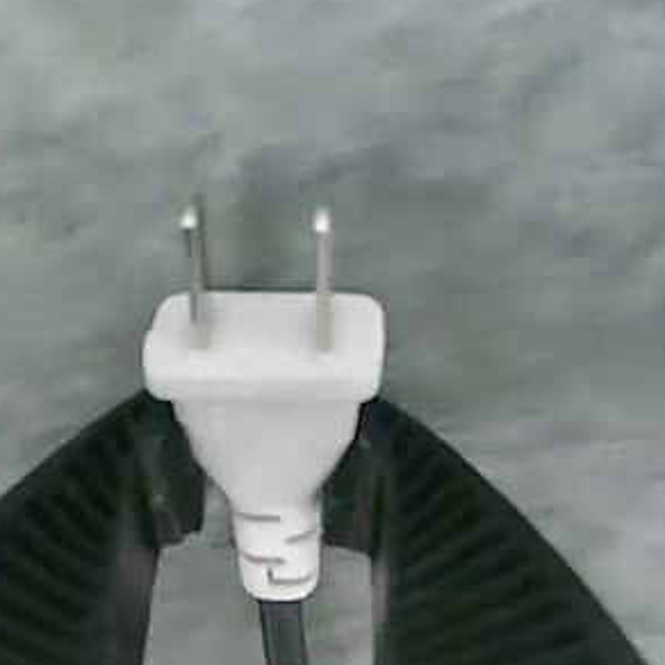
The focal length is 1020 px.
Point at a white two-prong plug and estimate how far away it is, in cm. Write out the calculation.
Location: (263, 349)
Opposite edges: (143, 358), (356, 425)
Size in pixels = sqrt((356 - 143)^2 + (425 - 358)^2) = 223 px
True size: about 2.3 cm
Distance from the camera = focal length * true size / size in pixels = 1020 * 2.3 / 223 = 10.5 cm
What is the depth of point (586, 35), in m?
0.10
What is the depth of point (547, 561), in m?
0.10
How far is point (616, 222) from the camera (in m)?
0.10
